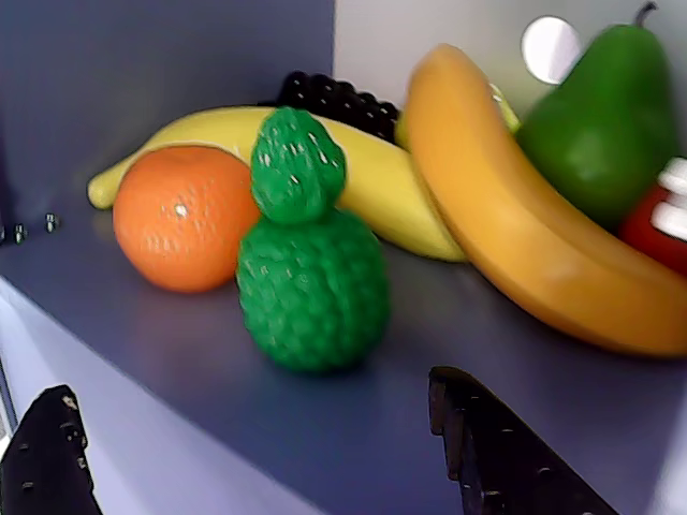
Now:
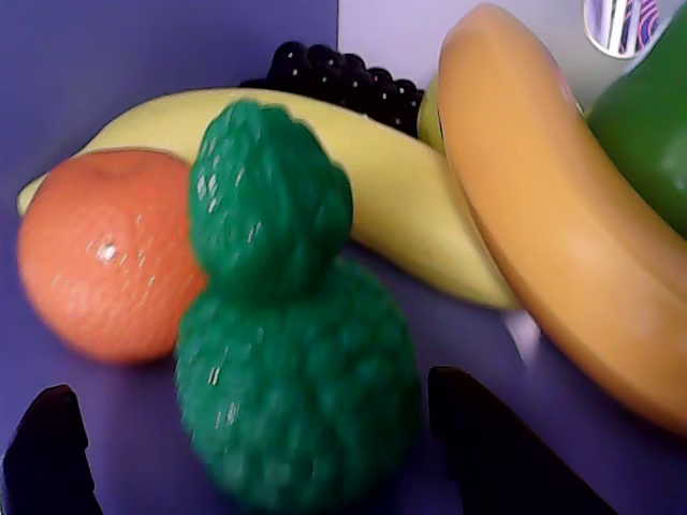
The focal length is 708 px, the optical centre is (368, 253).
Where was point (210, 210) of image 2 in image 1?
[266, 169]
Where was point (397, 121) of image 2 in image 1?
[379, 134]
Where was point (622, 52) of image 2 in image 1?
[553, 77]
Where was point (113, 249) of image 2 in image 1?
[187, 208]
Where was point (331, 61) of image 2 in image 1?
[328, 87]
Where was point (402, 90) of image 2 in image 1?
[383, 110]
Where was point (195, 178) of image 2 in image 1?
[257, 152]
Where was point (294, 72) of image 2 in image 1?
[299, 95]
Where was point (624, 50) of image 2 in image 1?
[555, 76]
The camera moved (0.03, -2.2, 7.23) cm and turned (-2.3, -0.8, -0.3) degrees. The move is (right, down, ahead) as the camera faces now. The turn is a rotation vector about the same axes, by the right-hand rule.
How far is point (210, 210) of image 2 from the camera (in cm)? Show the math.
Same point in image 1: (266, 169)
Lens distortion: small
Without the rotation = (266, 169) rotated by (2.3, 0.8, 0.3) degrees = (276, 140)
Shift in y = 140 - 210 = -70 px
Pixels from centre = 140 - 253 = -113 px
Depth = (focal length · move down - pixels from centre · move ahead) / shift = (708 · (-2.2) - (-113) · 7.23) / (-70) = (-1557.6 - (-816.99)) / (-70) = -740.61 / (-70) = 10.6 cm
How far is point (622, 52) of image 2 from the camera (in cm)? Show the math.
Same point in image 1: (553, 77)
Lens distortion: too large to triangulate
Estimated depth ≈ 24.7 cm
